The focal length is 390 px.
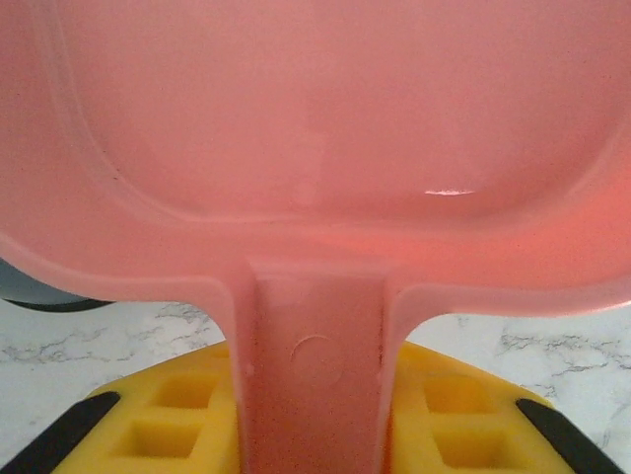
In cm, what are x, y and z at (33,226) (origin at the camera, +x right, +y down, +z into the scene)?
(-5.1, -0.2, 6.9)

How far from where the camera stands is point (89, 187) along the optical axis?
86 millimetres

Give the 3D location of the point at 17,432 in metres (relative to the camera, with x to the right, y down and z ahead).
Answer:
(-0.225, 0.149, 0.290)

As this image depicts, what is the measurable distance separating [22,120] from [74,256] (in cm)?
3.2

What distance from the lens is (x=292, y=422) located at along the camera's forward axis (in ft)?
0.21

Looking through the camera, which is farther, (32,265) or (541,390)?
(541,390)

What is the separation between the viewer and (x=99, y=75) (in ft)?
0.28

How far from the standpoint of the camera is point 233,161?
9.1cm

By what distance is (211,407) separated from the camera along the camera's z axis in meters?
0.06

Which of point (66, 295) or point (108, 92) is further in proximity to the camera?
point (66, 295)

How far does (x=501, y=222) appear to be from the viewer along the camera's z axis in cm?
8.3

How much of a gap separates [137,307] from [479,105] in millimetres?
309

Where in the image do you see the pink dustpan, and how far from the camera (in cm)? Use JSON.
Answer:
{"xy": [315, 128], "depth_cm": 8.7}

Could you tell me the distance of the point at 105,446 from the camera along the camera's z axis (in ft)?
0.17

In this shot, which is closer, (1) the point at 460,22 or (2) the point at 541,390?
(1) the point at 460,22

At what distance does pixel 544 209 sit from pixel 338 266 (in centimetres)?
4.9

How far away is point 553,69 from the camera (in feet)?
0.25
